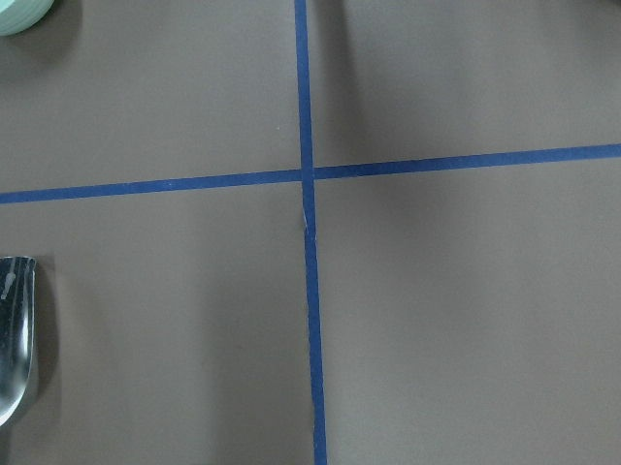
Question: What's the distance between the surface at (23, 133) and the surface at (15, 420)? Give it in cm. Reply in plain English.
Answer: A straight line from the surface at (23, 133) to the surface at (15, 420) would be 25.5 centimeters long.

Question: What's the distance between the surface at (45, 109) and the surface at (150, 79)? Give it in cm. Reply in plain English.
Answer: A straight line from the surface at (45, 109) to the surface at (150, 79) would be 10.4 centimeters long.

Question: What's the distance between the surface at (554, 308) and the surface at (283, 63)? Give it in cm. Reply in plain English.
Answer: A straight line from the surface at (554, 308) to the surface at (283, 63) would be 29.3 centimeters long.

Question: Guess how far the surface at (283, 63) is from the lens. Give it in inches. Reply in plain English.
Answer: The surface at (283, 63) sits 15.1 inches from the camera.

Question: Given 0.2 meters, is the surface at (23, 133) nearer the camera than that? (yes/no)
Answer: No

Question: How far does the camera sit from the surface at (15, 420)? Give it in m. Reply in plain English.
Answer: From where the picture was taken, the surface at (15, 420) is about 0.384 meters away.

